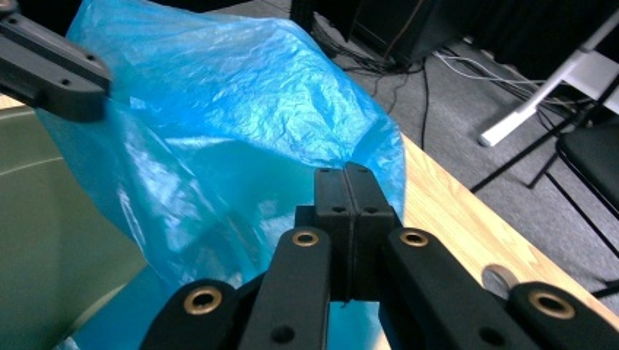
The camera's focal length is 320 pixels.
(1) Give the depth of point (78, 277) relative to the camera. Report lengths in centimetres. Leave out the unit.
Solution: 23
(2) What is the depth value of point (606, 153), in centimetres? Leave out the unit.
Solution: 83
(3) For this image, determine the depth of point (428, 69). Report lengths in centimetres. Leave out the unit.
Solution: 172
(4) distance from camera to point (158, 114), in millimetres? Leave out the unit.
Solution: 123
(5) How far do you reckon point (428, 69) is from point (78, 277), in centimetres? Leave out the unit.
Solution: 182
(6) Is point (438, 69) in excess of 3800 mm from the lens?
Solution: no
